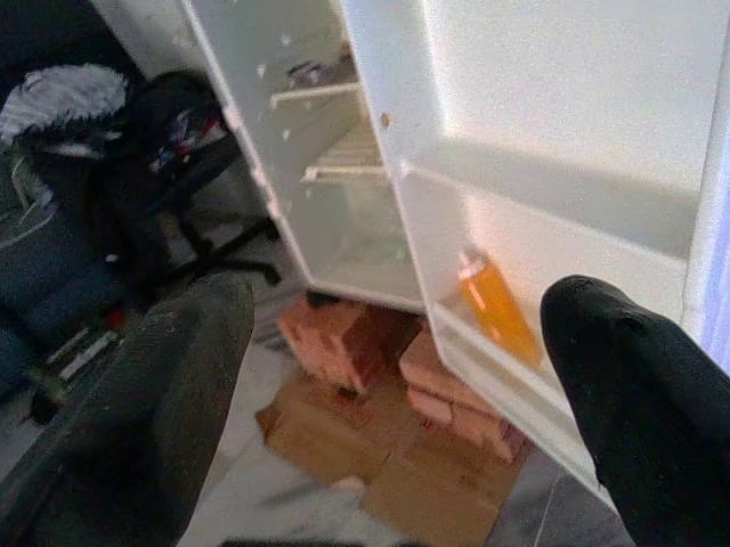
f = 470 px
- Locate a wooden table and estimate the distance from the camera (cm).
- I can't find the wooden table in this picture.
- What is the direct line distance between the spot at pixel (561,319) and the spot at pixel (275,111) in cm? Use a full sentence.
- The segment joining the spot at pixel (561,319) and the spot at pixel (275,111) has a length of 91.3 centimetres.
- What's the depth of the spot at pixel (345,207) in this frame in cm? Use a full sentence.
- Seen from the camera, the spot at pixel (345,207) lies at a depth of 109.5 centimetres.
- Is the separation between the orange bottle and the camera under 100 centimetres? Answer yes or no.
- Yes.
